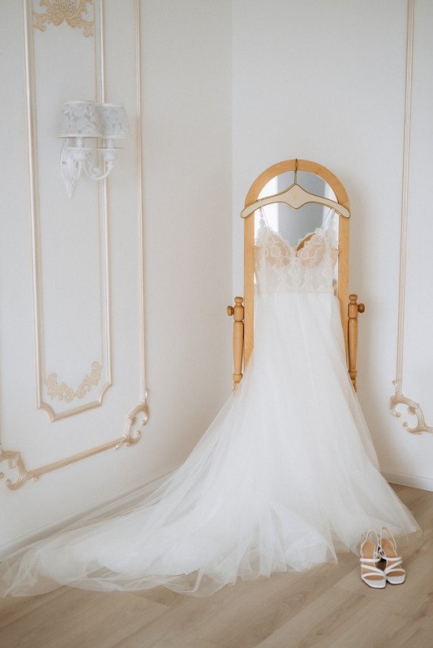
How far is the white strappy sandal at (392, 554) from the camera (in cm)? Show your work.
Edge pixels: (384, 529), (398, 585)
True size ~ 23.1 cm
Size in pixels = sqrt((398 - 384)**2 + (585 - 529)**2) = 58 px
Focal length ~ 750 px
Distance from the camera = focal length * true size / size in pixels = 750 * 23.1 / 58 = 298.7 cm
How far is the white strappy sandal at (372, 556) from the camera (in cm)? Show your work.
Edge pixels: (368, 532), (378, 589)
True size ~ 22.7 cm
Size in pixels = sqrt((378 - 368)**2 + (589 - 532)**2) = 58 px
Distance from the camera = focal length * true size / size in pixels = 750 * 22.7 / 58 = 293.5 cm
